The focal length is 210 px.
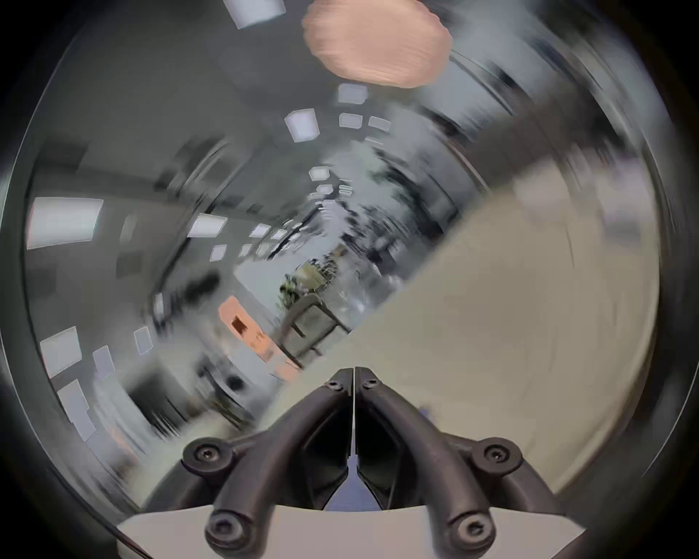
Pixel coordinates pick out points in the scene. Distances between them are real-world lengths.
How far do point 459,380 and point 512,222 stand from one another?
3.560 ft

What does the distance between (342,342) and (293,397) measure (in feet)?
1.417

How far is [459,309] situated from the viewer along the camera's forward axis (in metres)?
0.729

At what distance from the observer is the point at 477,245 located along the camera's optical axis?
110.8 cm

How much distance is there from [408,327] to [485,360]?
433 mm

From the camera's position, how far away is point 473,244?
3.803ft

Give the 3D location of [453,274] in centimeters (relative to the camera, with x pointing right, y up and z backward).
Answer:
(55.4, 2.7, -101.7)

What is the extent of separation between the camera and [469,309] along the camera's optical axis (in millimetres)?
688

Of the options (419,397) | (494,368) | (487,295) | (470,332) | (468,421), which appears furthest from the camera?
(487,295)

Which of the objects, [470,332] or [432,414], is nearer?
[432,414]

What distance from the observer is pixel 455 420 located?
35.6cm

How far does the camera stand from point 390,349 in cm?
80.2

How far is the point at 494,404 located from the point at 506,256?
0.717 m

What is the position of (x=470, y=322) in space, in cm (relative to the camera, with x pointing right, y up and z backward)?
(41.5, -14.6, -62.5)

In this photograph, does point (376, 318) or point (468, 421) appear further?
point (376, 318)

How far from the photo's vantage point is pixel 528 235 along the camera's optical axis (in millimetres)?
747

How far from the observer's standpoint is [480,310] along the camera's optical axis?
0.637 meters

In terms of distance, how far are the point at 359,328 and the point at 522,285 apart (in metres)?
0.888

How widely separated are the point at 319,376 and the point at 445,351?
0.621 m

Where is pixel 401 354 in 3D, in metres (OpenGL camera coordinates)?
(0.190, -0.279, -0.725)

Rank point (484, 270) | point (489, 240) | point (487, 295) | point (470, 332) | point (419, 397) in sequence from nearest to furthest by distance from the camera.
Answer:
point (419, 397) < point (470, 332) < point (487, 295) < point (484, 270) < point (489, 240)

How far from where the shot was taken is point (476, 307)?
66.8 cm

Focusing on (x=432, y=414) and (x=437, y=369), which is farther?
(x=437, y=369)
